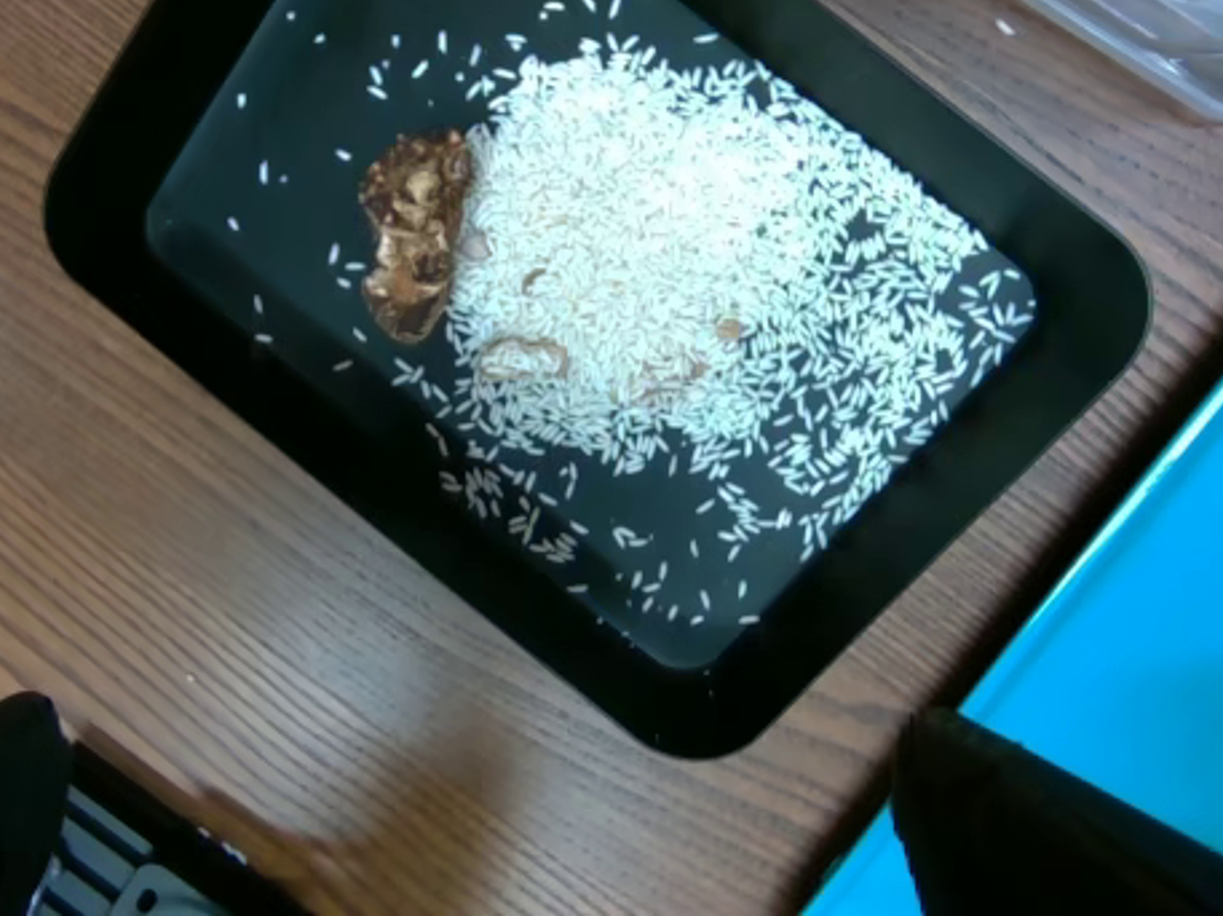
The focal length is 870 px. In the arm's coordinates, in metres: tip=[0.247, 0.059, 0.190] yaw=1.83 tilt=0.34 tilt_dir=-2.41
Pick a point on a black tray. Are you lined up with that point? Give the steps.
Black tray: pixel (699, 689)
Where the gripper would land: (578, 453)
Offset right in the image ≈ 0.042 m
Offset up in the image ≈ -0.077 m
Image right, in the arm's axes = (cos(yaw), sin(yaw)) = (cos(1.83), sin(1.83)) = (-0.256, 0.967)
Image up, in the arm's axes = (-sin(yaw), cos(yaw)) = (-0.967, -0.256)
Move = offset right × image right + offset up × image up = 0.042 × (-0.256, 0.967) + (-0.077) × (-0.967, -0.256) = (0.064, 0.060) m
Goal = tip + move = (0.247, 0.059) + (0.064, 0.060) = (0.311, 0.119) m
Distance to move = √(0.064² + 0.060²) = 0.088 m
Lined up (within 0.02 m)? 0.088 ≥ 0.02, so no
